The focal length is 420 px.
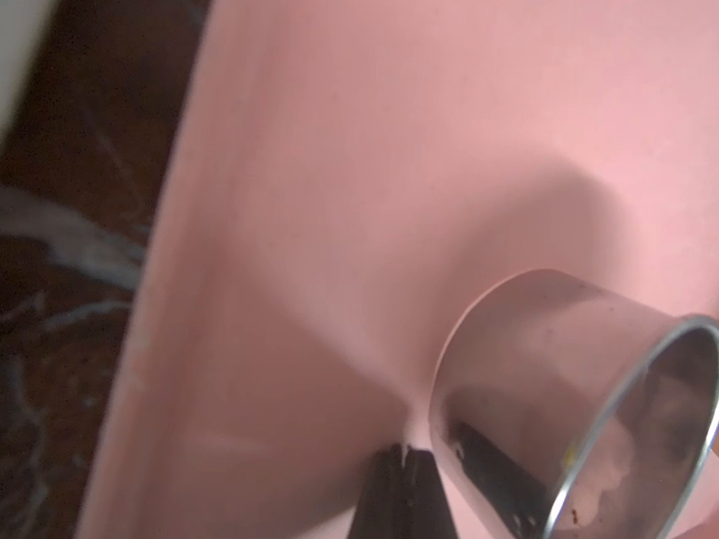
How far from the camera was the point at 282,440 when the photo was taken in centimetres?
8.5

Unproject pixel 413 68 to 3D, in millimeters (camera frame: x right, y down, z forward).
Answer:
(9, -32, 68)

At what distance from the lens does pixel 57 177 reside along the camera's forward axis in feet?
0.182

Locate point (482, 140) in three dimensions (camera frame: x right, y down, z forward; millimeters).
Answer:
(25, -24, 80)

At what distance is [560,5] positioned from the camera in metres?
0.076

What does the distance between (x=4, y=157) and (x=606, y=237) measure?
12.4 centimetres

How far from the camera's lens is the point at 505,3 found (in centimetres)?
7.0

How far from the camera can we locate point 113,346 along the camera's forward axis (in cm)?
6.7

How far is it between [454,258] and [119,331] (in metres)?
0.061

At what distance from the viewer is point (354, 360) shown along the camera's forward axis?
3.39 inches

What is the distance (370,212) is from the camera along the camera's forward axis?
2.97 inches

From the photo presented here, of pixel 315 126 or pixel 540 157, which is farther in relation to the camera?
pixel 540 157

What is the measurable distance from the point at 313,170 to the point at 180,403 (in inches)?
1.61

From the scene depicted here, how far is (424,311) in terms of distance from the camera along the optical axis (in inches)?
3.55

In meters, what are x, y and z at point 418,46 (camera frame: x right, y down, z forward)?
(0.010, -0.035, 0.067)

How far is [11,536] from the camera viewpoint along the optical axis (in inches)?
2.76

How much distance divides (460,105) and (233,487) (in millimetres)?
79

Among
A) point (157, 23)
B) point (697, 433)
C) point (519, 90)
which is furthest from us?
point (697, 433)

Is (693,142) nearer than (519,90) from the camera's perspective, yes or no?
No

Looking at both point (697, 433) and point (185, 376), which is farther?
point (697, 433)

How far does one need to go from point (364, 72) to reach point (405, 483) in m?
0.073

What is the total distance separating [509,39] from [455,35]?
0.013 m

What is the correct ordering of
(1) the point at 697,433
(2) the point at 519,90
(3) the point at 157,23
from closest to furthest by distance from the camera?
(3) the point at 157,23, (2) the point at 519,90, (1) the point at 697,433
